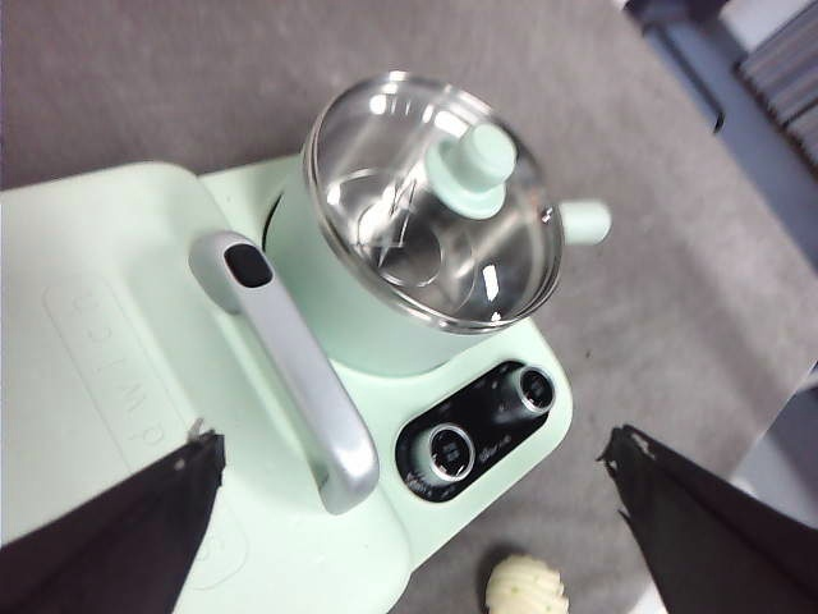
If the image were displayed upside down on a monitor, which of the handle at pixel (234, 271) or the lid knob would a viewer see further up the screen?
Answer:
the handle
In a coordinate system for this image where y increases upward, would the lid knob get a lower y value than the handle?
Answer:
no
Sweeping the handle closer to the lid knob: fingers go on which side of the handle, left or right, in the camera view?
Answer:
left
